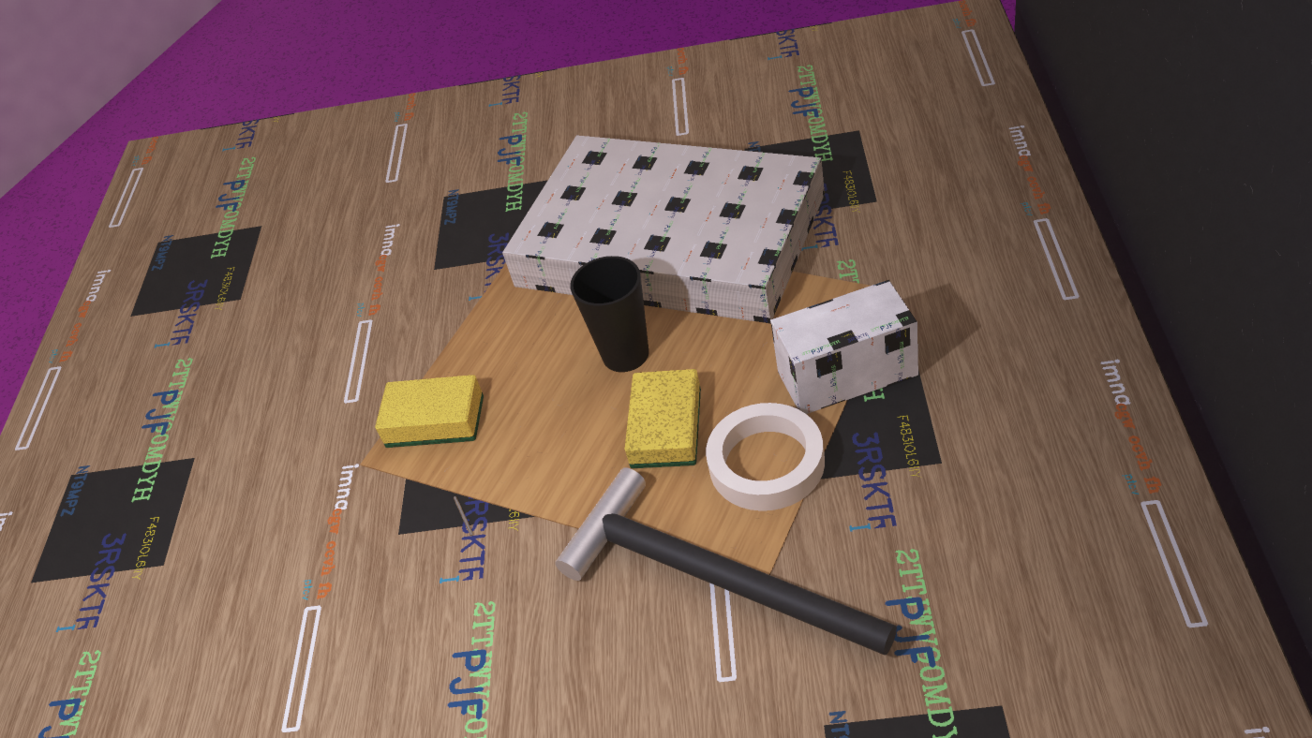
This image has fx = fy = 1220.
(1) depth from camera for the surface at <846, 218>
Report lengths in centimeters.
Solution: 132.8 cm
(2) How far back from the lens is the hammer at <711, 568> in centimeters?
Solution: 102.3 cm
(3) Determine whether the surface at <1109, 475> or the box at <673, 223> is closer to the camera.
Solution: the surface at <1109, 475>
(4) Tell me the distance from the camera to the cup at <617, 317>. Report lengths in centimeters.
Solution: 116.0 cm
(5) Find out if the surface at <657, 410> is farther than 300 cm from the camera
(yes/no)
Solution: no
(6) Estimate the camera's range to the surface at <807, 276>. Report lengths in centimeters.
Solution: 127.5 cm
